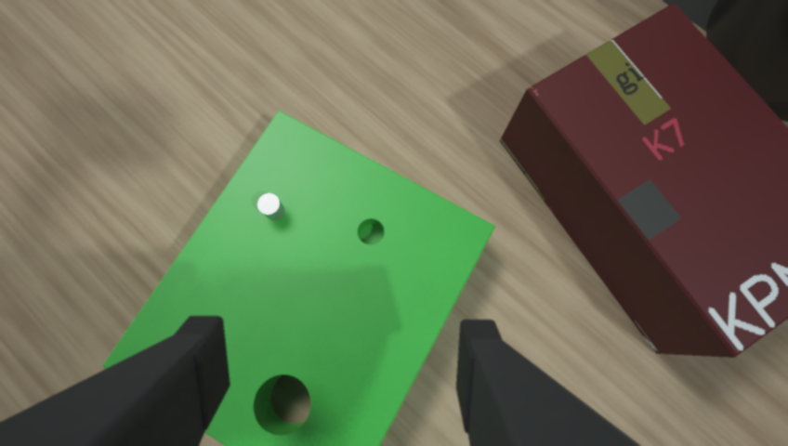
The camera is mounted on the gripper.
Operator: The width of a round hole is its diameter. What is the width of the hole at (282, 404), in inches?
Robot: 0.7 in
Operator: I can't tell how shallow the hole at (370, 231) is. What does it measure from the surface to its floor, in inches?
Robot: 0.3 in
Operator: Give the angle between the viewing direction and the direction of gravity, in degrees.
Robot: 14 degrees
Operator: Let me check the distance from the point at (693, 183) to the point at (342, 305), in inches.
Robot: 4.6 in
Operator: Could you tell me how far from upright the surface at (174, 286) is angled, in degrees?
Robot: 90 degrees
